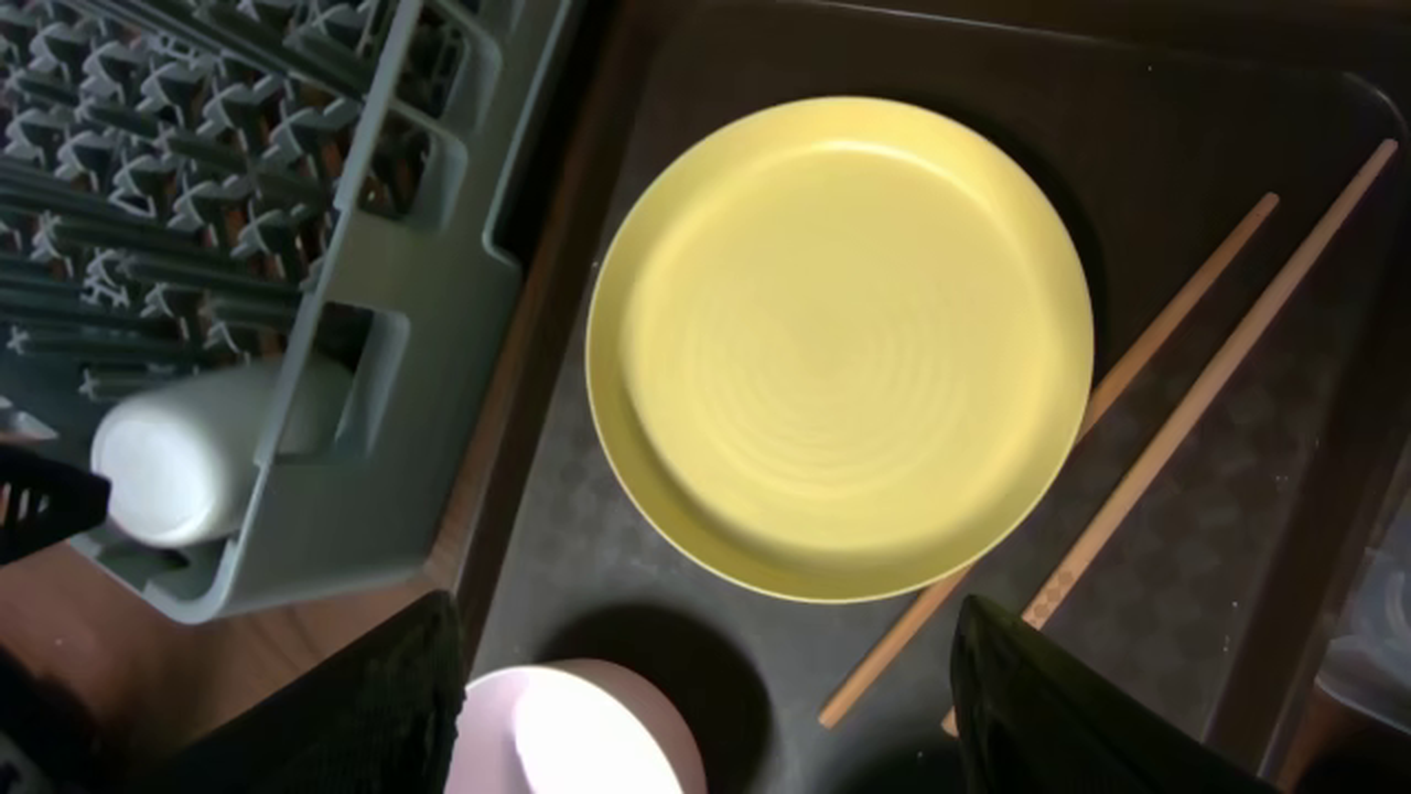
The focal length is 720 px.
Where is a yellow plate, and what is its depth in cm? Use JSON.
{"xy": [841, 320], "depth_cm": 27.7}
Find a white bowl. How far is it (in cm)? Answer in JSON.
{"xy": [569, 726], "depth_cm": 29.6}
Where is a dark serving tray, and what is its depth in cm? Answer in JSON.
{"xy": [1154, 133], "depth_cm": 24.5}
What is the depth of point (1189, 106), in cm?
24.2
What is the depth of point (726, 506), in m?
0.289
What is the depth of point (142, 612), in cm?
40.5
